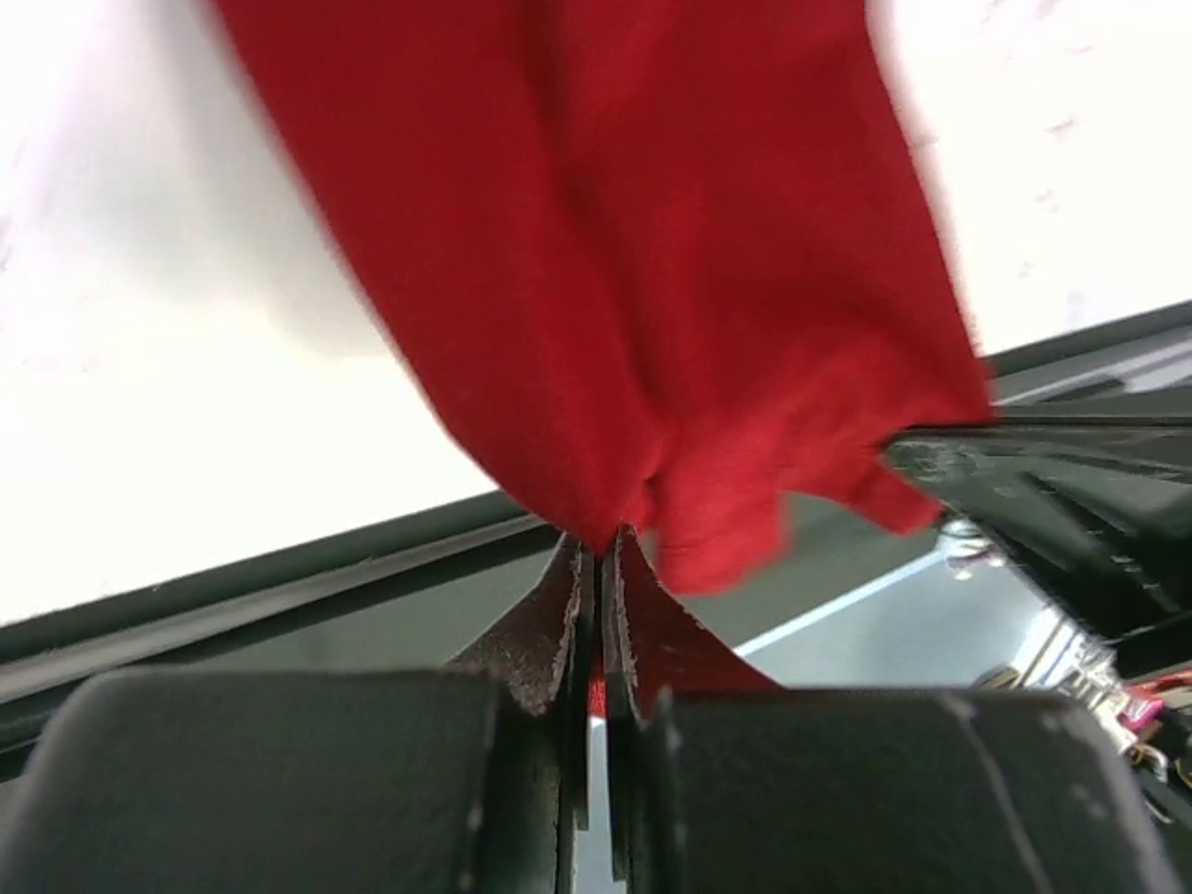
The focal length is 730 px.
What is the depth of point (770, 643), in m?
0.431
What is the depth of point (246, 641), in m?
0.224
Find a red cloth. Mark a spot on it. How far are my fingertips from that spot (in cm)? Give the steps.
Where the fingertips would meet: pixel (598, 541), depth ≈ 14.9 cm
Red cloth: pixel (636, 233), depth ≈ 19.7 cm
Forward = object depth - fingertip depth = 19.7 - 14.9 = 4.8 cm
Right of the fingertips ≈ 1.0 cm
Down from the fingertips ≈ -7.7 cm
Total distance = sqrt(forward^2 + right^2 + down^2) = sqrt(4.8^2 + 1.0^2 + (-7.7)^2) = 9.1 cm
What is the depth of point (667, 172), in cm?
19.8
